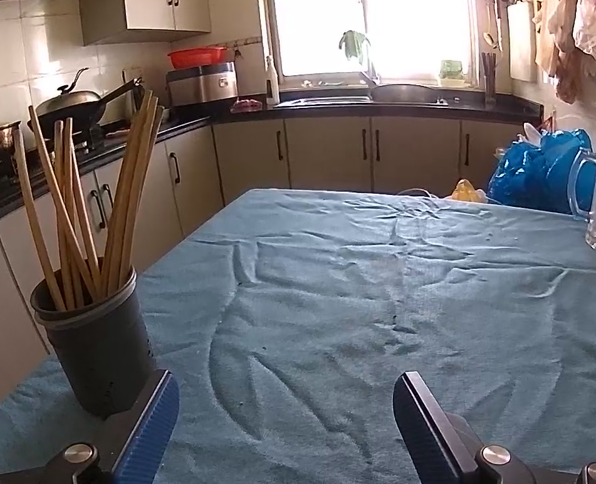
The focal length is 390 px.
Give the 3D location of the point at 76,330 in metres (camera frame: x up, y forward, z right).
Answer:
(-0.054, 0.212, -0.142)

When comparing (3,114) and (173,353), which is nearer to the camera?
(173,353)

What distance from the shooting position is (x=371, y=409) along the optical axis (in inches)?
9.97

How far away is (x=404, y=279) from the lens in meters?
0.410

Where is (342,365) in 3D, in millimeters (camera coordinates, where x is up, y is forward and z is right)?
(-99, 297, 36)

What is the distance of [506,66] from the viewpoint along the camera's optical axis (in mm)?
1577

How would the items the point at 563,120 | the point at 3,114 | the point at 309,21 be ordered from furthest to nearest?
the point at 309,21 → the point at 3,114 → the point at 563,120

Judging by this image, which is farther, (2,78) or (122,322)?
(2,78)

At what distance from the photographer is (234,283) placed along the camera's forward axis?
1.395 feet

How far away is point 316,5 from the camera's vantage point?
1.920 m

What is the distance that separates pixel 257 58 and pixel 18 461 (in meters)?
2.221

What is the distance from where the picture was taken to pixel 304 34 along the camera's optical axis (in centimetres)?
202.1

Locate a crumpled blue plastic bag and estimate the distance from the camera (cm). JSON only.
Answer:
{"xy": [537, 172], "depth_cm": 72.5}

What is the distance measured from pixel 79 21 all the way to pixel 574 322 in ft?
6.848

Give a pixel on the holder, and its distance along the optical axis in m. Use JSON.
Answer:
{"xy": [101, 344], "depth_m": 0.225}

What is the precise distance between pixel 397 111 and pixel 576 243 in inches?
43.95

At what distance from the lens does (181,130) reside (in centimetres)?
149.3

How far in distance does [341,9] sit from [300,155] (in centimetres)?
100.3

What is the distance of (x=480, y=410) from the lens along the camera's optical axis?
23.9cm
